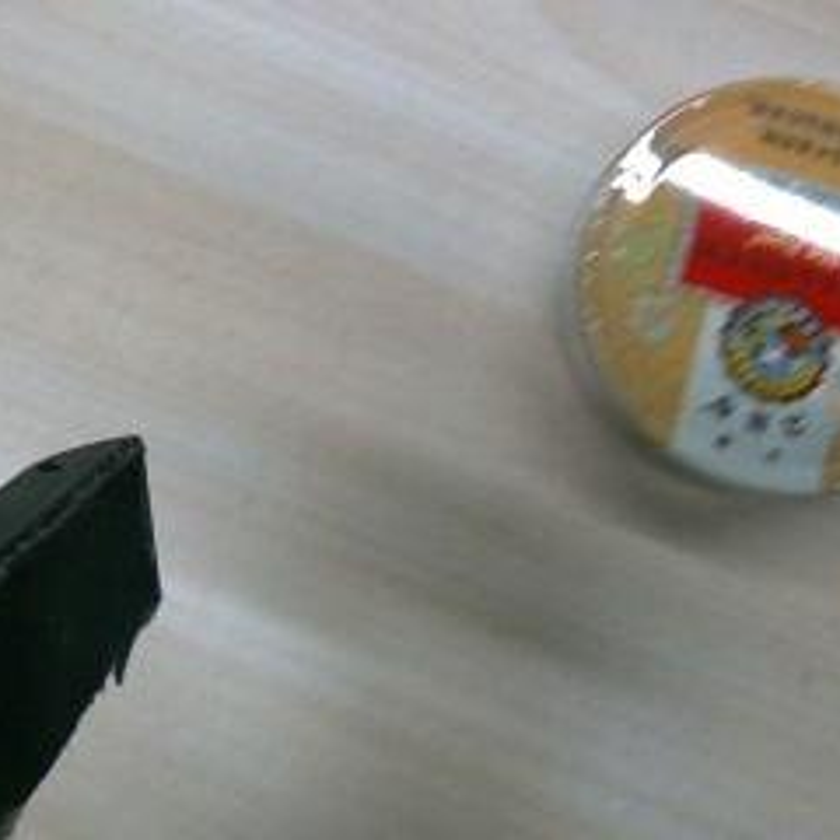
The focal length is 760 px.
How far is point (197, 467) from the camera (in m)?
0.145
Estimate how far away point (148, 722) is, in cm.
14.1
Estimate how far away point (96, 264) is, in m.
0.148
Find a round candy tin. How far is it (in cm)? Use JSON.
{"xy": [782, 316], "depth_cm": 12.1}
